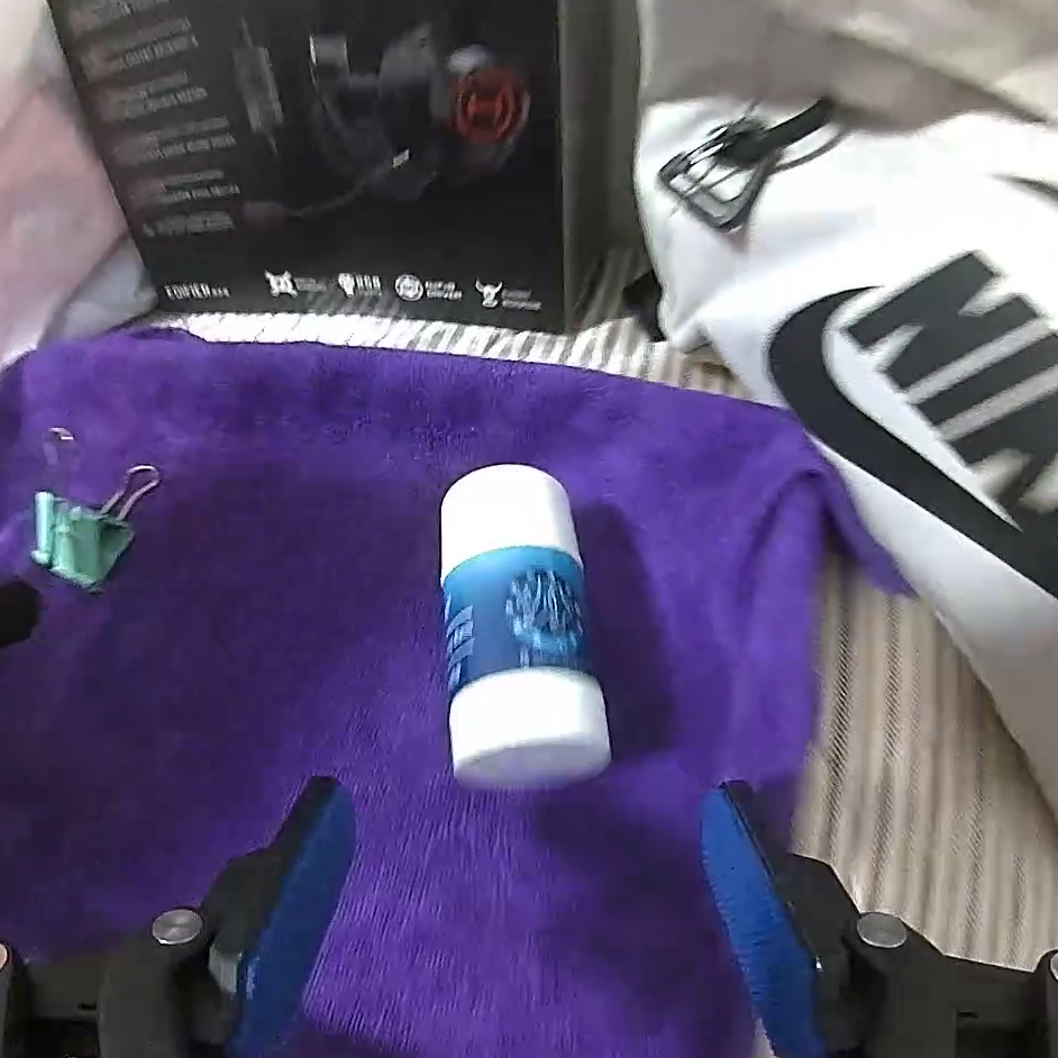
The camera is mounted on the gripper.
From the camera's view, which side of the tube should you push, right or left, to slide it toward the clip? Right.
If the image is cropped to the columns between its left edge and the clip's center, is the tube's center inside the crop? No.
